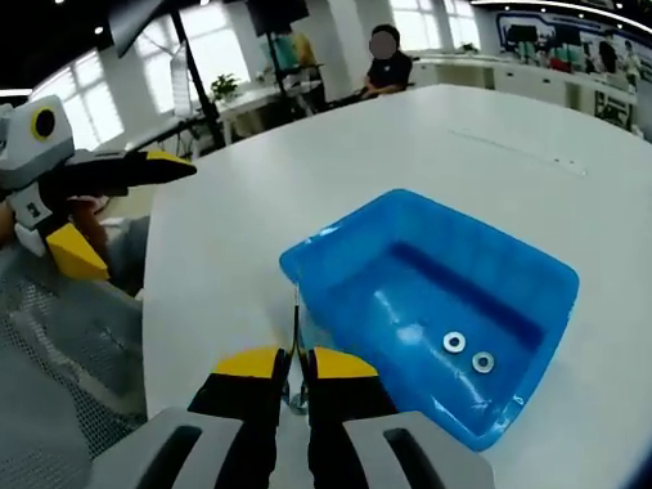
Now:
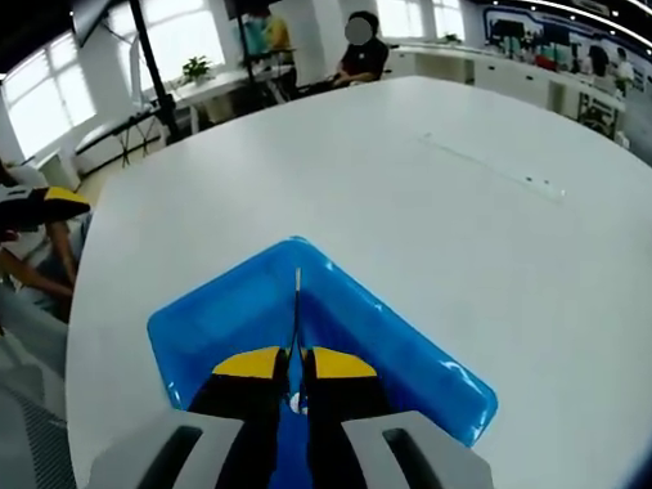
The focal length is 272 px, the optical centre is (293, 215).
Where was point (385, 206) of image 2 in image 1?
[446, 182]
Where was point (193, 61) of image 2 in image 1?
[221, 78]
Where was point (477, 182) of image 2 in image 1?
[515, 163]
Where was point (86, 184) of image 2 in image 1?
[115, 200]
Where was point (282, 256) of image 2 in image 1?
[388, 205]
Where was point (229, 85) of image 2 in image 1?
[258, 101]
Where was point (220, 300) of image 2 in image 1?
[340, 242]
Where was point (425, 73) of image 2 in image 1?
[448, 82]
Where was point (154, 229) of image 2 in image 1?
[231, 212]
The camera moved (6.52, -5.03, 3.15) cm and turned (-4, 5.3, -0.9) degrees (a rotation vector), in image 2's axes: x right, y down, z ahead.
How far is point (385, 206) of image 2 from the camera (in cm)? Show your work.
Match in image 1: (446, 182)
Lens distortion: too large to triangulate
Estimated depth ≈ 28.6 cm
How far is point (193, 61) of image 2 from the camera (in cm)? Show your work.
Match in image 1: (221, 78)
Lens distortion: too large to triangulate
Estimated depth ≈ 245.9 cm
